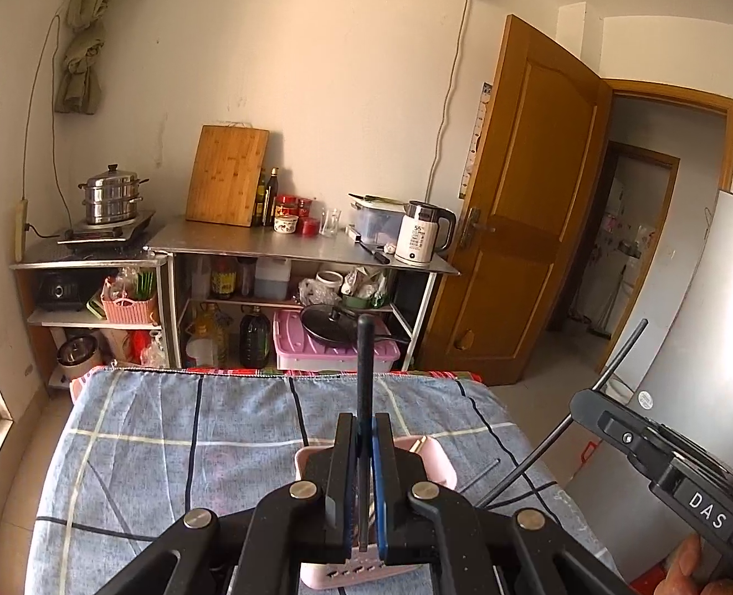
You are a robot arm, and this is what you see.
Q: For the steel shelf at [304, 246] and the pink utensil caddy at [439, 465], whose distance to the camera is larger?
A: The steel shelf.
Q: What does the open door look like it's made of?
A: Brown wood
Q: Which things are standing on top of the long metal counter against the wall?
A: A cutting board, bottles, jars, a plastic container and a kettle
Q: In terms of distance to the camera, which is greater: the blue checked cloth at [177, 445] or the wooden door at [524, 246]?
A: The wooden door.
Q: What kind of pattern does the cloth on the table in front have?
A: It has a large check of dark and pale lines crossing on a greyish-blue background.
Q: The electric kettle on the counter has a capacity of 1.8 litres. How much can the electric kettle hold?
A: The electric kettle can hold 1.8 litres.
